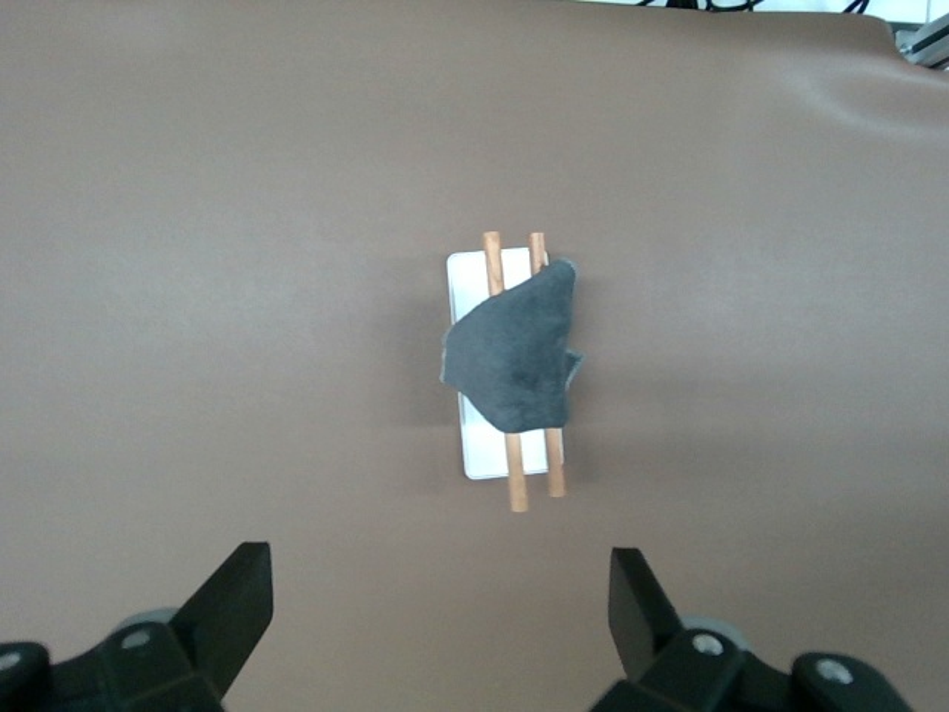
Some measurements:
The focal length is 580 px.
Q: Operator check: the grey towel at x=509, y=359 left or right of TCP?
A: Confirmed: right.
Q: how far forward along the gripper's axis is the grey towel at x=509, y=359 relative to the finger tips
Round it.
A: The grey towel at x=509, y=359 is 32 centimeters ahead.
